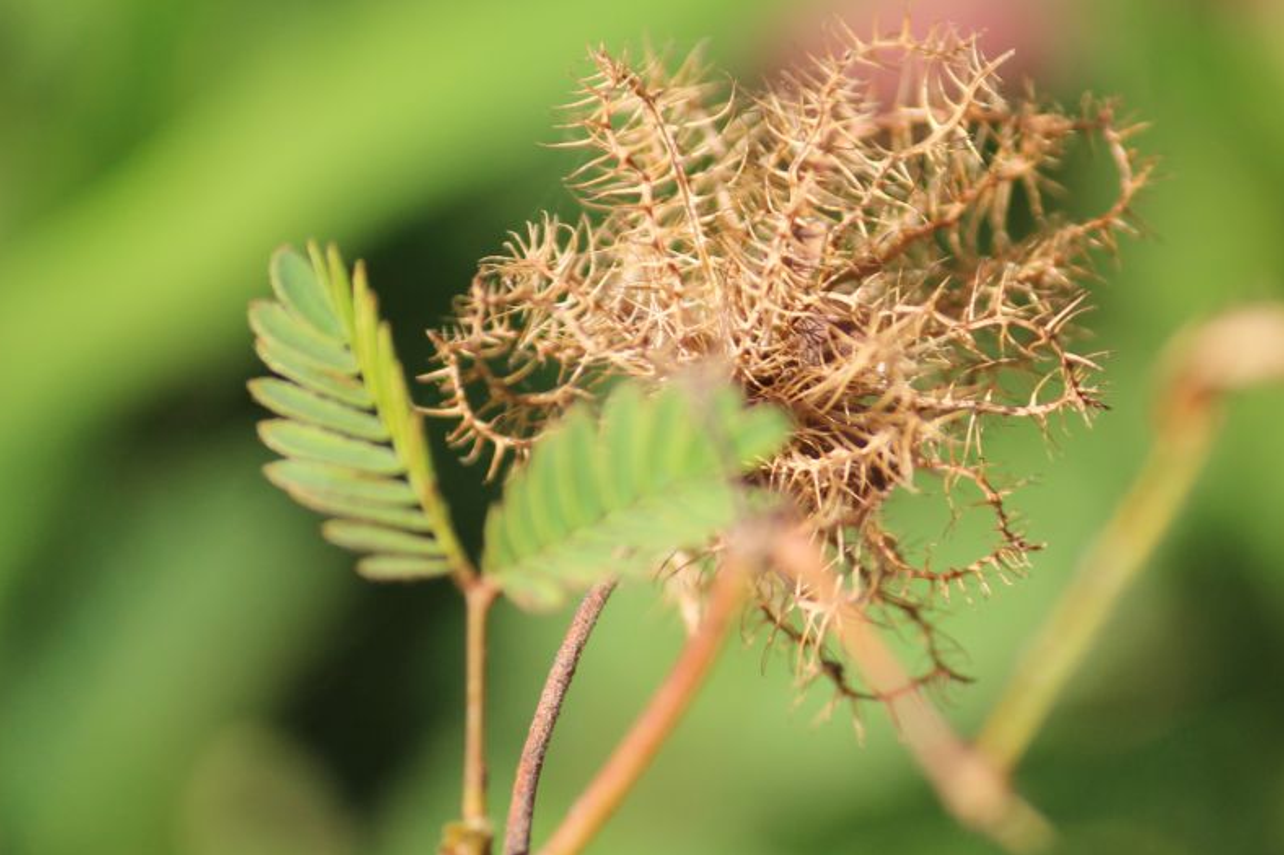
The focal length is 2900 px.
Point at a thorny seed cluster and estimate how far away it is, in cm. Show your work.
Location: (813, 289)
Opposite edges: (474, 282), (1082, 302)
Apparent size = √((1082 − 474)² + (302 − 282)²) = 608 px
Real size ≈ 2.4 cm
Distance from the camera = focal length × real size ÷ apparent size = 2900 × 2.4 ÷ 608 = 11.4 cm
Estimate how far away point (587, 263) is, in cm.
11.6
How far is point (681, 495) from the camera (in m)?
0.102
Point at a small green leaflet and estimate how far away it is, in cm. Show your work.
Location: (346, 419)
Opposite edges: (284, 248), (408, 577)
Apparent size = √((408 − 284)² + (577 − 248)²) = 352 px
Real size ≈ 1.3 cm
Distance from the camera = focal length × real size ÷ apparent size = 2900 × 1.3 ÷ 352 = 10.7 cm
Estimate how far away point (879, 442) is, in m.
0.108
